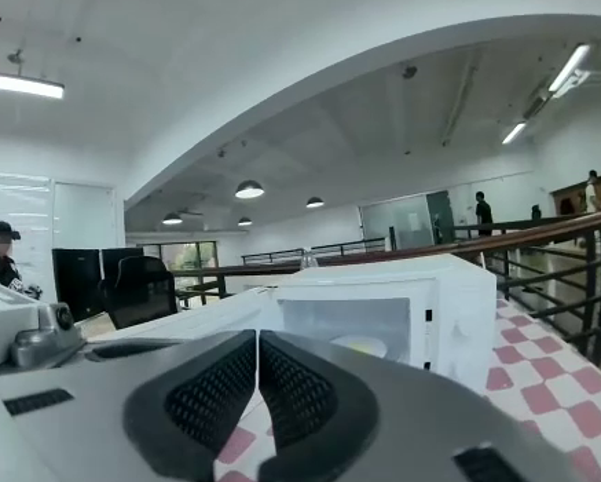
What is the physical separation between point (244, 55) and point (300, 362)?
205.2 cm

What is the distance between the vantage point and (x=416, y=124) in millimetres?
3731

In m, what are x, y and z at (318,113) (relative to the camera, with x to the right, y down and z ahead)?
(0.365, -2.153, 3.232)

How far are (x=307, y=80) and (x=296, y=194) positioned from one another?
489.3cm

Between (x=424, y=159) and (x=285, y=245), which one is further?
(x=285, y=245)

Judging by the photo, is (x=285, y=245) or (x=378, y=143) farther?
(x=285, y=245)

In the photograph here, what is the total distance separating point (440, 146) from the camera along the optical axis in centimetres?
441.4

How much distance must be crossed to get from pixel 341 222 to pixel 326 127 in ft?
8.963

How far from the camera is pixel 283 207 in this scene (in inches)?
245.88

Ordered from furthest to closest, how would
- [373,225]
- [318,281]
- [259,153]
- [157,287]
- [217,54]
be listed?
[373,225], [259,153], [217,54], [157,287], [318,281]

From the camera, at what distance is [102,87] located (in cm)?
150.0

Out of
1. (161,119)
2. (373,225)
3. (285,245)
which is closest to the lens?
(161,119)

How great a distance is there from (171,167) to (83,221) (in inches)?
62.20

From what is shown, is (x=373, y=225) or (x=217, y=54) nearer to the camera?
(x=217, y=54)

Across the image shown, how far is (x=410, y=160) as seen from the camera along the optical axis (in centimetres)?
476.7

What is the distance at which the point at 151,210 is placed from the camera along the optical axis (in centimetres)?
461.0

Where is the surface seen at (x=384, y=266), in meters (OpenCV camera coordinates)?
(0.215, 0.065, 0.528)

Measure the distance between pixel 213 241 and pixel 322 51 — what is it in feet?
20.006

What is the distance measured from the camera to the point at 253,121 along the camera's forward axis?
1.515m

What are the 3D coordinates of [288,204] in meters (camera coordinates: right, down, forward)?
(-0.358, -1.095, 6.184)

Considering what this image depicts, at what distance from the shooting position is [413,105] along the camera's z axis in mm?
3151

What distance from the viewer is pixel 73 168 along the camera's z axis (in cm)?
170.9

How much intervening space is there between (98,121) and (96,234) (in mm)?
1689
